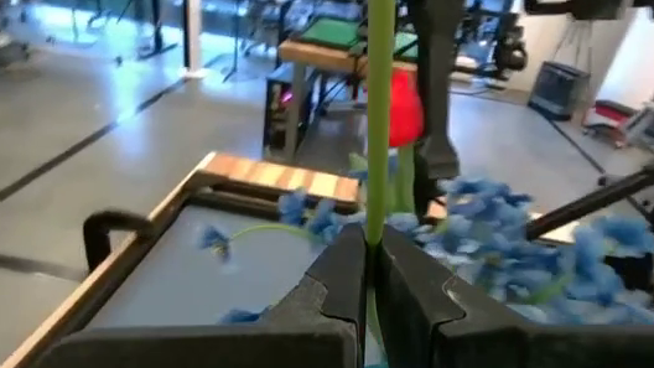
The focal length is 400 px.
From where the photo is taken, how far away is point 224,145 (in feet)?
8.764

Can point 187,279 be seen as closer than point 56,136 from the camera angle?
Yes

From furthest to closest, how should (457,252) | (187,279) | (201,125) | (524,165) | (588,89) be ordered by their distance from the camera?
(588,89), (524,165), (201,125), (187,279), (457,252)

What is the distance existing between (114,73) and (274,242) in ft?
11.826

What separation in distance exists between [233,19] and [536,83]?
3562 millimetres

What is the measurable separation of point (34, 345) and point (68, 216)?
1.695 metres

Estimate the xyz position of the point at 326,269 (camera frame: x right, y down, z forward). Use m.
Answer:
(0.000, 0.016, 0.078)

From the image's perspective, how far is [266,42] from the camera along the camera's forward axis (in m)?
4.337

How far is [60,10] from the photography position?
4340mm

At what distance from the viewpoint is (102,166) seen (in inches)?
88.20

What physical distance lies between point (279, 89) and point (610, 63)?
150.83 inches

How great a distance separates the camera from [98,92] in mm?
3136

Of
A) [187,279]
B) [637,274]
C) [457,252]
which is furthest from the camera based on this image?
[637,274]

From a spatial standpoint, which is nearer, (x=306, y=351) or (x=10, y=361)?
(x=306, y=351)

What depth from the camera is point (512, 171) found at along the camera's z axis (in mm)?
3091

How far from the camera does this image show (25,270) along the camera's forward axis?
1538mm

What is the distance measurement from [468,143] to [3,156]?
3280 mm

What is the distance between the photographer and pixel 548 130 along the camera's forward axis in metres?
4.055

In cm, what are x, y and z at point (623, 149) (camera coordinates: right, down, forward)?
(291.0, -34.1, 385.2)

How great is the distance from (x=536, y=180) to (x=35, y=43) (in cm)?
469.4

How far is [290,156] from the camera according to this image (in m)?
2.255

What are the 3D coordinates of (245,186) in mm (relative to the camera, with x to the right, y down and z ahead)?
(-142, 4, 707)

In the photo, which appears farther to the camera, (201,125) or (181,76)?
(181,76)
